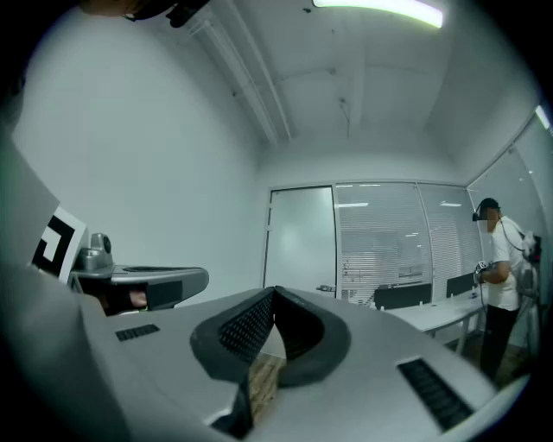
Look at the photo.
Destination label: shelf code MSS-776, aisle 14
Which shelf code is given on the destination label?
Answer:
MSS-776
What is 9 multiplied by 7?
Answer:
9 multiplied by 7 is 63.
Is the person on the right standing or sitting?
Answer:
Standing.
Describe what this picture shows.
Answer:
A wide-angle view from a gripper shows its grey body and dark ridged jaws in a pale office-like room, with a person in a white shirt and headset standing by a white desk on the right.
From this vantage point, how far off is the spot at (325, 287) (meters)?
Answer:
1.40 meters
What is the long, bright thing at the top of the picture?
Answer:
It is a ceiling light.
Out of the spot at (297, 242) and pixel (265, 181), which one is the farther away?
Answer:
pixel (265, 181)
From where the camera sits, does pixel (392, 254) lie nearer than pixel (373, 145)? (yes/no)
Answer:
yes
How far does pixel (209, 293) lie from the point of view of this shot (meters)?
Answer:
1.09 meters
